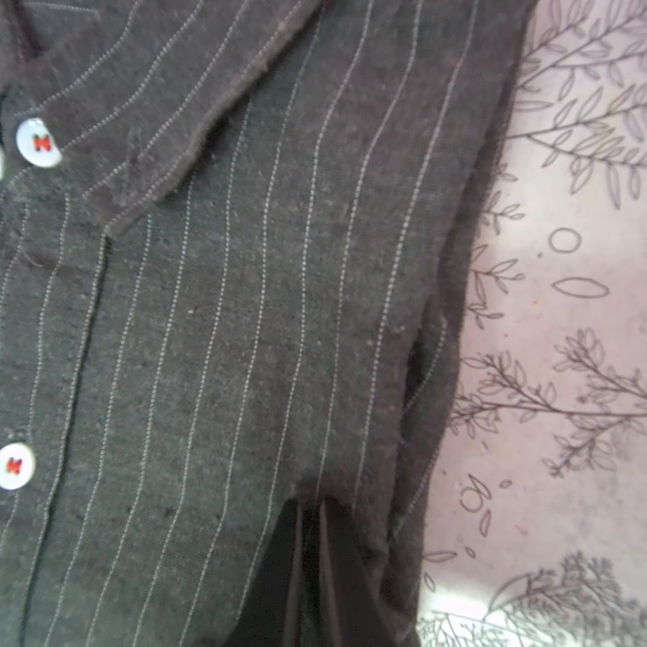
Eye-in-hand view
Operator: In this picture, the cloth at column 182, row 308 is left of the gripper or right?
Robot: left
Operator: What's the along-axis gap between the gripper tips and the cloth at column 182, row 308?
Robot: 3.6 centimeters
